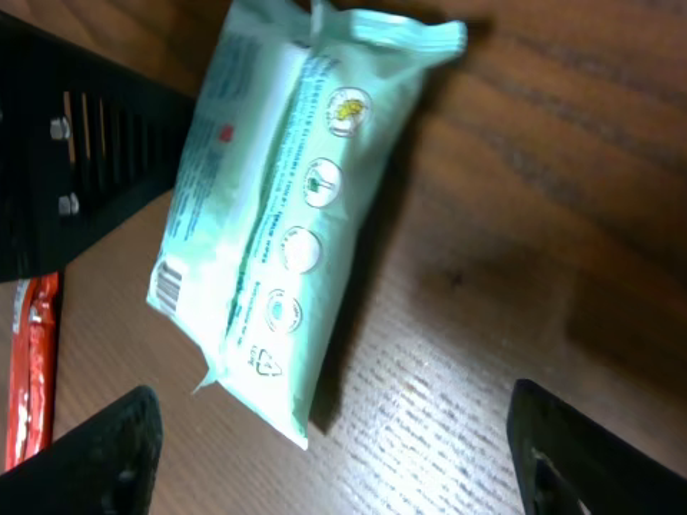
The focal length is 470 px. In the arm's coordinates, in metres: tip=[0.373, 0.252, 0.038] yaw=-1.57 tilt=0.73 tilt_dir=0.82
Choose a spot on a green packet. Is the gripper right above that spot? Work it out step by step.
Green packet: pixel (312, 85)
Spot straight below the gripper: (413, 383)
Offset right in the image ≈ -0.017 m
Offset up in the image ≈ 0.080 m
Image right, in the arm's axes = (cos(yaw), sin(yaw)) = (cos(-1.57), sin(-1.57)) = (0.001, -1.000)
Image up, in the arm's axes = (-sin(yaw), cos(yaw)) = (1.000, 0.001)
Move = offset right × image right + offset up × image up = -0.017 × (0.001, -1.000) + 0.080 × (1.000, 0.001) = (0.080, 0.017) m
Target = tip + move = (0.373, 0.252) + (0.080, 0.017) = (0.453, 0.269) m
Length of the move = √(0.080² + 0.017²) = 0.082 m
Lined up (within 0.02 m)? 0.082 ≥ 0.02, so no
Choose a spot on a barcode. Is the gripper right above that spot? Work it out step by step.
Barcode: pixel (166, 276)
Spot straight below the gripper: (413, 383)
Offset right in the image ≈ -0.074 m
Offset up in the image ≈ 0.030 m
Image right, in the arm's axes = (cos(yaw), sin(yaw)) = (cos(-1.57), sin(-1.57)) = (0.001, -1.000)
Image up, in the arm's axes = (-sin(yaw), cos(yaw)) = (1.000, 0.001)
Move = offset right × image right + offset up × image up = -0.074 × (0.001, -1.000) + 0.030 × (1.000, 0.001) = (0.030, 0.074) m
Target = tip + move = (0.373, 0.252) + (0.030, 0.074) = (0.403, 0.326) m
Length of the move = √(0.030² + 0.074²) = 0.080 m
Lined up (within 0.02 m)? 0.080 ≥ 0.02, so no
